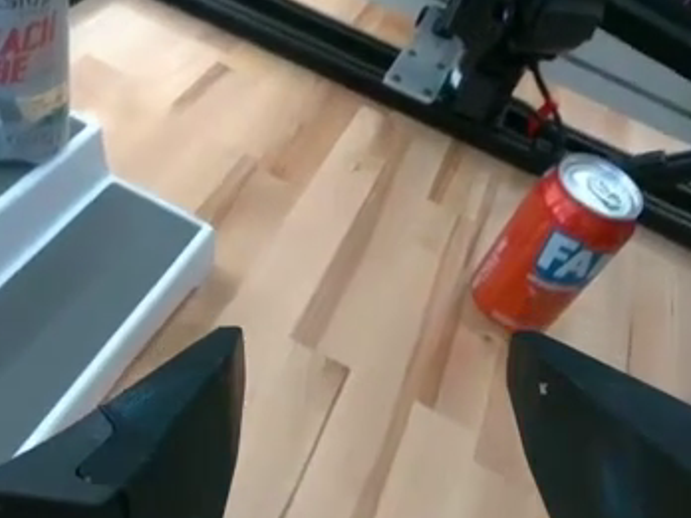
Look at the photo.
Estimate the camera's range to the surface at x=288, y=264.
Options: 8.0 inches | 3.7 inches | 17.4 inches | 38.0 inches
17.4 inches
Do you think the surface at x=586, y=497 or the surface at x=118, y=276 is closer to the camera?
Options: the surface at x=586, y=497 | the surface at x=118, y=276
the surface at x=586, y=497
How far is the surface at x=56, y=298 from where the picture was taken?
Options: 22.9 inches | 13.0 inches | 7.4 inches | 4.2 inches
13.0 inches
What is the distance between the surface at x=118, y=276 and the surface at x=56, y=298, measured point to point?
Options: 0.3 inches | 0.8 inches | 1.3 inches | 0.4 inches
1.3 inches
Checking: how far is the surface at x=527, y=340 from the surface at x=586, y=497?
Options: 1.8 inches | 1.0 inches | 3.2 inches | 5.8 inches
1.0 inches
Okay, the surface at x=527, y=340 versus the surface at x=449, y=324: which one's closer to the camera?
Options: the surface at x=449, y=324 | the surface at x=527, y=340
the surface at x=527, y=340
Give me the range from the camera to the surface at x=243, y=30.
Options: 88.8 inches | 23.5 inches | 36.6 inches | 57.0 inches
23.5 inches
